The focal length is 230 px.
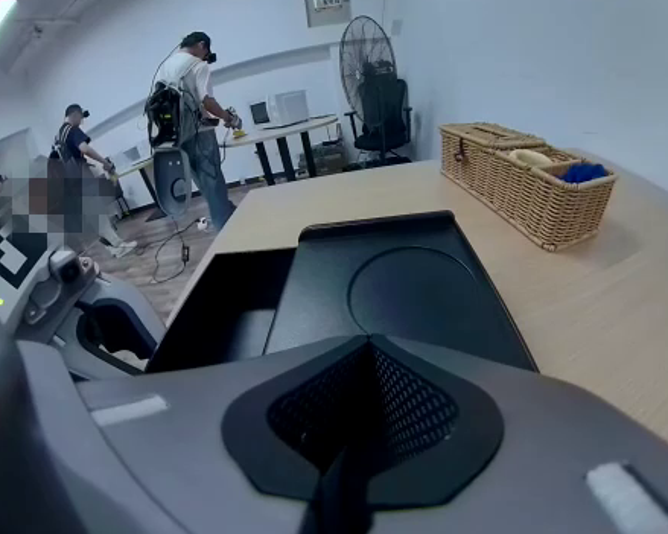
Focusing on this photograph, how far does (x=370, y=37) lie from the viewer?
109.3cm

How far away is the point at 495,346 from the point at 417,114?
88.11 inches

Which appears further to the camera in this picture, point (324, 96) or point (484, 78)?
point (324, 96)

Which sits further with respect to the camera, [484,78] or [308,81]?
[308,81]

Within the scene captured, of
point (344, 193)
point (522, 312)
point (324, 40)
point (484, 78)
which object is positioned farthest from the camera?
point (324, 40)

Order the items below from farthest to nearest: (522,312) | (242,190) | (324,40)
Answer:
(242,190) → (324,40) → (522,312)

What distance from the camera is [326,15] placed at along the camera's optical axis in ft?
4.90

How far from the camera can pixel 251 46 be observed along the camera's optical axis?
1.69 metres

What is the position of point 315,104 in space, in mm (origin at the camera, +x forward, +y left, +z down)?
(2130, 258, -1753)

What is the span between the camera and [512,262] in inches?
8.50

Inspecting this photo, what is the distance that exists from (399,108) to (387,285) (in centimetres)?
212.8

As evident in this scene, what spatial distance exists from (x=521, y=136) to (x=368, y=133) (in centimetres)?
192.7

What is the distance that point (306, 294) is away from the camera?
160 millimetres

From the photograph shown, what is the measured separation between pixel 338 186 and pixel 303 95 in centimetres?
148.9

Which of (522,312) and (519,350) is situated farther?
(522,312)

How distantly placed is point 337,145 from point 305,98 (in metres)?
0.83

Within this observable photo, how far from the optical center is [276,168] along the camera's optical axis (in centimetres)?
260.1

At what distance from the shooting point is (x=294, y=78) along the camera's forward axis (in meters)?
1.95

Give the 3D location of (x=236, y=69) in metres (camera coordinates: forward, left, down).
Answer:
(1.856, 1.146, -2.027)

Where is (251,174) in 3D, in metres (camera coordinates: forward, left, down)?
(2.715, 1.069, -1.130)

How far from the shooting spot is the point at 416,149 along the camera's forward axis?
2000 mm

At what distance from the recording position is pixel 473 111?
930 mm

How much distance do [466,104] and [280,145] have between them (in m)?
1.29
